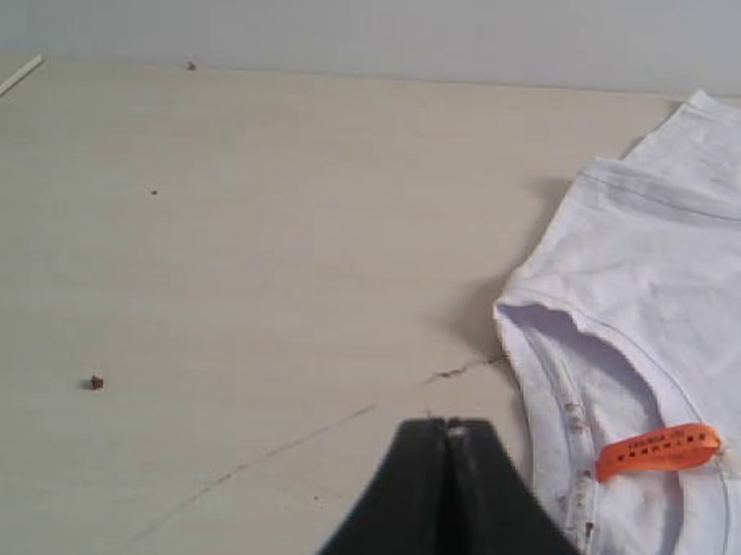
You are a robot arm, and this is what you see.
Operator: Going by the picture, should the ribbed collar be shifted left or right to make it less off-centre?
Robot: Left.
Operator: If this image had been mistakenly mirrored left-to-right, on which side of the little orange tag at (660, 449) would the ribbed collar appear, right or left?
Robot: Right.
